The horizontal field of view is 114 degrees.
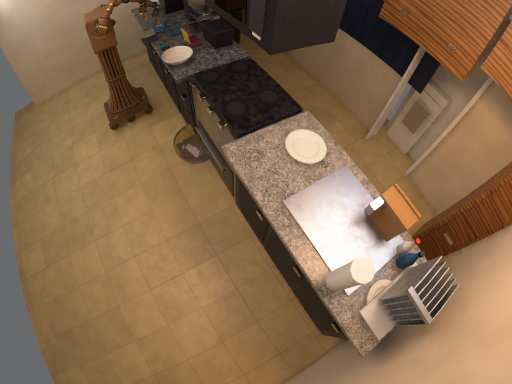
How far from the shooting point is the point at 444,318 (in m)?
1.026

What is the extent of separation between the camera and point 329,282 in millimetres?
1141

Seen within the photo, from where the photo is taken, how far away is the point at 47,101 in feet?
9.368

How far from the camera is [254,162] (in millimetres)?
1465

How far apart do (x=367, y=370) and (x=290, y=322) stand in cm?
86.0

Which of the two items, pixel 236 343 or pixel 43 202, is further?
pixel 43 202

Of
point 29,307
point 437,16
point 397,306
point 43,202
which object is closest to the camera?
point 397,306

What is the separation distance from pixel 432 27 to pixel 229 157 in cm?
172.5

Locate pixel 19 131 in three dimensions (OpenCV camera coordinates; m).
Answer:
(-3.502, -0.896, 2.582)

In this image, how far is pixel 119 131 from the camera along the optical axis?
2.640m

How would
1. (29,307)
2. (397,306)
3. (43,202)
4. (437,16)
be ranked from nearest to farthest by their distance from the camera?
(397,306)
(437,16)
(29,307)
(43,202)

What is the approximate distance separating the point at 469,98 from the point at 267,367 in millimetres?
3021

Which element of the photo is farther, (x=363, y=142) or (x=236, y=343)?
(x=363, y=142)

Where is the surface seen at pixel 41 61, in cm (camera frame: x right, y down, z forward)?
(-299.2, -182.0, 236.2)

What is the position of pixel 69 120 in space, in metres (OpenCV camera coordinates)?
(-2.475, -0.949, 2.692)

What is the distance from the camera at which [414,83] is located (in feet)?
6.462

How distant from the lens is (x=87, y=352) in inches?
62.58

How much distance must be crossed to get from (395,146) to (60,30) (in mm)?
4650

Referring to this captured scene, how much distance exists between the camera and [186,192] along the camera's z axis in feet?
7.736

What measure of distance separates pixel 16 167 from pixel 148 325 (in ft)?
8.931

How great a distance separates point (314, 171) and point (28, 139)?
3707 mm

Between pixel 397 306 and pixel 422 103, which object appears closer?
pixel 397 306

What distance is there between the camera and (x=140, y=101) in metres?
2.592
